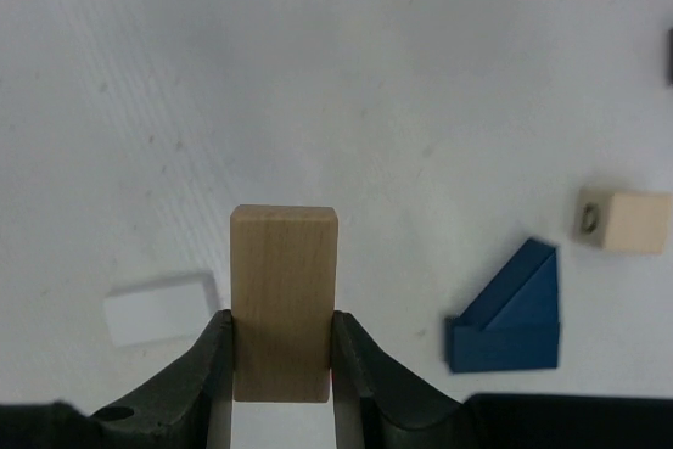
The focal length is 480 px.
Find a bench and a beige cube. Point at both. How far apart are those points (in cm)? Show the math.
Bench: pixel (77, 99), depth ≈ 25.0 cm
Beige cube: pixel (622, 220), depth ≈ 23.0 cm
Difference in the image plane ≈ 28.1 cm
Depth difference = 25.0 − 23.0 = 2.0 cm
Total distance = √(difference in the image plane² + depth difference²) = √(28.1² + 2.0²) = 28.2 cm
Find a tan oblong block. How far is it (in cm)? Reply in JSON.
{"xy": [284, 299], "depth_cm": 13.1}
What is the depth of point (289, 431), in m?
0.285
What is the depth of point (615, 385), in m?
0.266
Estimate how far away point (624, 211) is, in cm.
22.9
